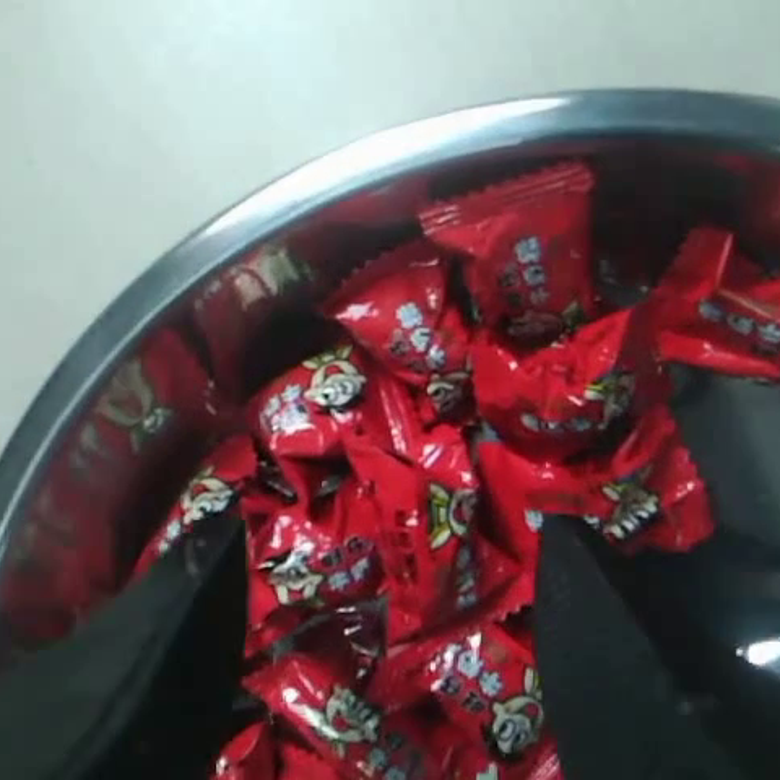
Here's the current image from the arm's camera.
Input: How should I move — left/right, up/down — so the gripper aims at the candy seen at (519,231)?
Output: 0.8 inches right, then 1.8 inches up
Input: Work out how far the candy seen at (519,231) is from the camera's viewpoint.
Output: 5.2 inches
